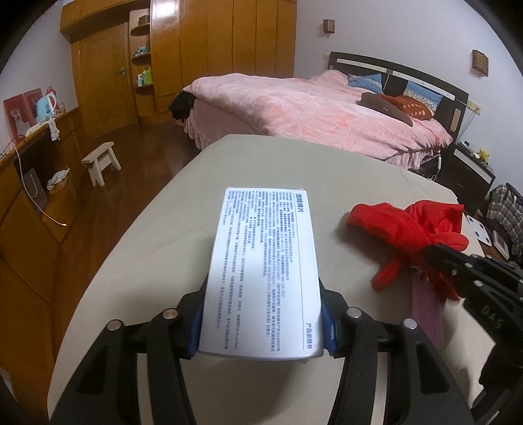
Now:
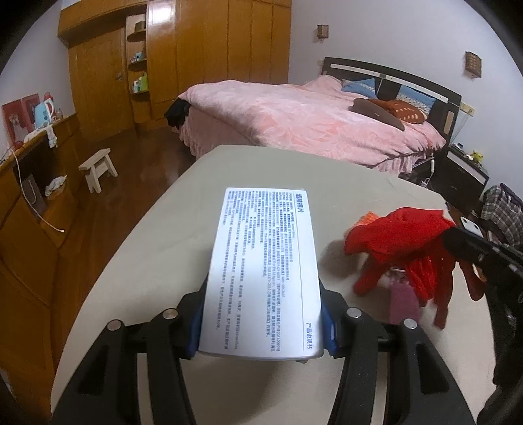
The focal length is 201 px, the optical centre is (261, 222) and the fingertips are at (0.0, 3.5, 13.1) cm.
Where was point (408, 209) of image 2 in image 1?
[427, 202]
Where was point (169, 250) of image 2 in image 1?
[169, 246]
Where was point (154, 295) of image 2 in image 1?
[154, 294]
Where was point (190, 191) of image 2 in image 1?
[191, 185]
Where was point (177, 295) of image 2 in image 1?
[178, 294]
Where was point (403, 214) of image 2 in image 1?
[423, 208]
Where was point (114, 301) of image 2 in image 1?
[113, 299]
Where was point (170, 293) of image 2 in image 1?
[170, 291]
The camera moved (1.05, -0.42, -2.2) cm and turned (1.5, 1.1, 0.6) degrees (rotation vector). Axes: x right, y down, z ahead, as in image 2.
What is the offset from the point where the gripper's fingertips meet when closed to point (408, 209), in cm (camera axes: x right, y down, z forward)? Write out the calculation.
In image 1: (427, 202)
Lens distortion: too large to triangulate
Depth by eye ≈ 20.6 cm
Right of the camera ≈ 18.8 cm
Down from the camera ≈ -1.7 cm
From the fingertips = (right, down, depth) − fingertips = (18.8, -1.7, 20.6) − (0.0, 3.5, 13.1) = (18.8, -5.2, 7.5) cm
Between the fingers? no
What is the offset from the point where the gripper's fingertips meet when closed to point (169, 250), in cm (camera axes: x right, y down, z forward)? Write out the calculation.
In image 1: (169, 246)
Lens distortion: small
With the camera's turn undone = (169, 246) rotated by (-1.5, -1.1, -0.6) degrees = (164, 253)
Parallax in x = 164 − 169 = -5 px, too small to triangulate
Depth by eye ≈ 22.2 cm
Right of the camera ≈ -11.1 cm
Down from the camera ≈ 3.3 cm
From the fingertips = (right, down, depth) − fingertips = (-11.1, 3.3, 22.2) − (0.0, 3.5, 13.1) = (-11.1, -0.2, 9.1) cm
Between the fingers? no
